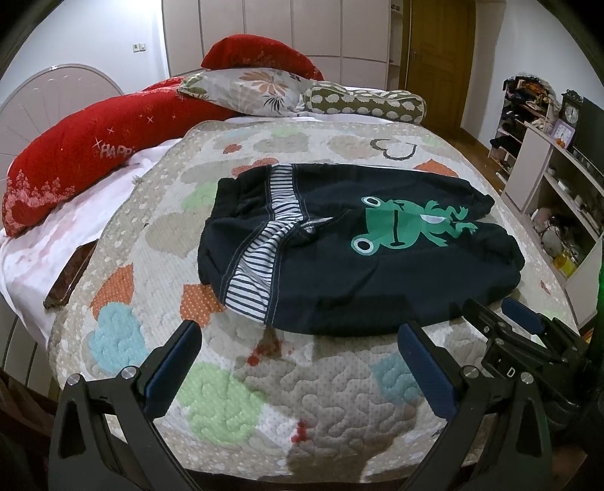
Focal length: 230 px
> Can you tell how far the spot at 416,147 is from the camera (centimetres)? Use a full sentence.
The z-distance from the camera to the spot at 416,147 is 46.9 cm.
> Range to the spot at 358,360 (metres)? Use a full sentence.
The distance between the lens and the spot at 358,360 is 0.185 m.
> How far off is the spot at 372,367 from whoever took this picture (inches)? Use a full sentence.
The spot at 372,367 has a depth from the camera of 7.1 in.
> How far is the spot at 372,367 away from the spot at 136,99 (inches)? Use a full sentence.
The straight-line distance between the spot at 372,367 and the spot at 136,99 is 33.9 in.
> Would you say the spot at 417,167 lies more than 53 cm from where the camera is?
No.
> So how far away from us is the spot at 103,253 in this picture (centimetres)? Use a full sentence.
From the lens, the spot at 103,253 is about 27.5 cm away.
